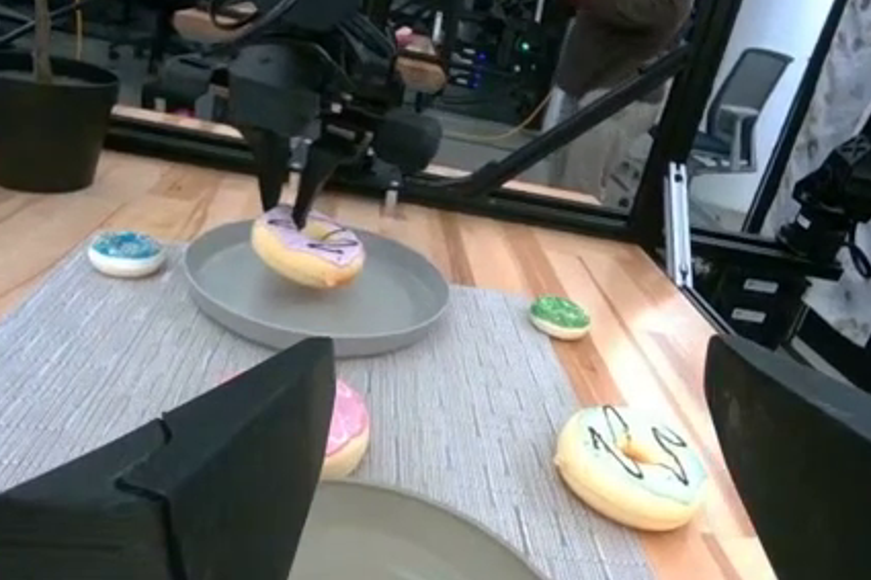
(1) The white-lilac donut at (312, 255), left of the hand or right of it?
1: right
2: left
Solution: 2
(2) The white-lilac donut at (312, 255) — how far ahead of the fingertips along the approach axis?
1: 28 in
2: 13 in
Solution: 2
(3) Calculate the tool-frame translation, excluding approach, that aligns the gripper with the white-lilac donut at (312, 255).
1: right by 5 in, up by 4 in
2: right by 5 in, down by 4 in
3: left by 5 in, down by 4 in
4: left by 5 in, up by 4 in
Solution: 3
